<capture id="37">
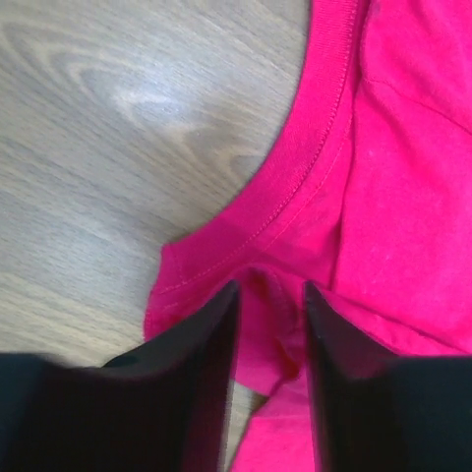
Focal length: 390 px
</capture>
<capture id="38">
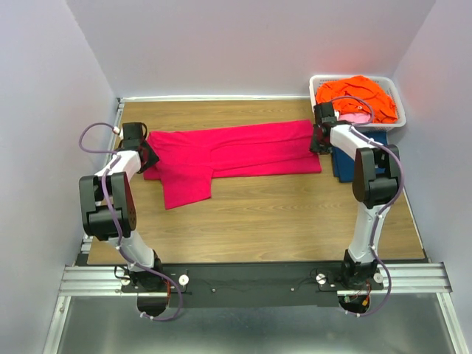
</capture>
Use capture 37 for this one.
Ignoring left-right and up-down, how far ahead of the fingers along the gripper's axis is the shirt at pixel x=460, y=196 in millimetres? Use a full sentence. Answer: The fingertips would draw even with the shirt at pixel x=460, y=196 after a forward move of 52 millimetres.
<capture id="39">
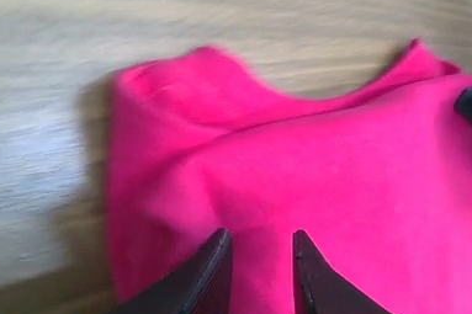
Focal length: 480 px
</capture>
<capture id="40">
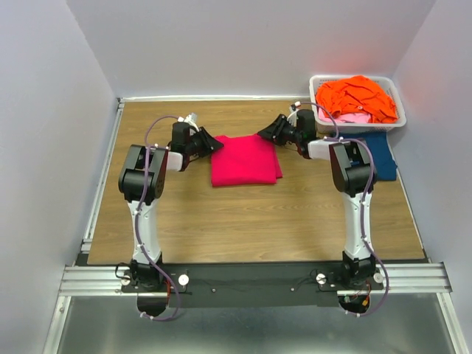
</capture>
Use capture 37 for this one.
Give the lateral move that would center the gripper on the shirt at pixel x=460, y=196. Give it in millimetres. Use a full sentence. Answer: In the left-right direction, the shirt at pixel x=460, y=196 is displaced from the claw by 90 millimetres right.
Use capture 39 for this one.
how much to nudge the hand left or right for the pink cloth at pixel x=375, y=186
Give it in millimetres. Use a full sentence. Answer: The arm's lateral step to align the jaws with the pink cloth at pixel x=375, y=186 is 47 millimetres right.
